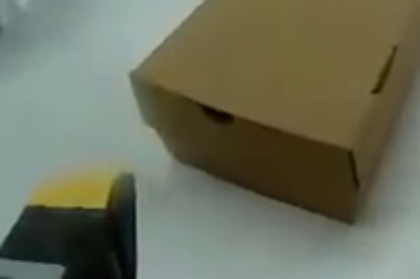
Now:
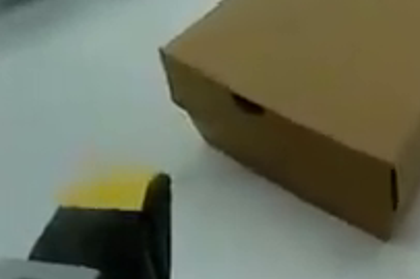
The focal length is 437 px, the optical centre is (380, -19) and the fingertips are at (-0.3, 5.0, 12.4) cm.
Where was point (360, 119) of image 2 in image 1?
[315, 115]
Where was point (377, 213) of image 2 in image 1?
[339, 198]
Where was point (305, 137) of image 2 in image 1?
[269, 137]
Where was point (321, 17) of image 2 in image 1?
[269, 34]
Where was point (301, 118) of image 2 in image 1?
[265, 120]
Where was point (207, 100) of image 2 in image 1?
[175, 117]
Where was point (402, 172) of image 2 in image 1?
[359, 156]
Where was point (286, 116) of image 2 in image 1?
[252, 120]
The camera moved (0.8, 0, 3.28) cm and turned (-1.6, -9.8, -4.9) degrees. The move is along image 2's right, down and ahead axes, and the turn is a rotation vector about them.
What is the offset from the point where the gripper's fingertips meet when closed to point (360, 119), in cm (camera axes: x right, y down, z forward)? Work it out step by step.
Match in image 1: (315, 115)
Lens distortion: too large to triangulate
Depth by eye ≈ 19.1 cm
Right of the camera ≈ -0.9 cm
Down from the camera ≈ 6.2 cm
Offset = (right, down, depth) - fingertips = (-0.9, 6.2, 19.1) - (-0.3, 5.0, 12.4) = (-0.6, 1.2, 6.7) cm
Would the fingertips close on that exact spot? no
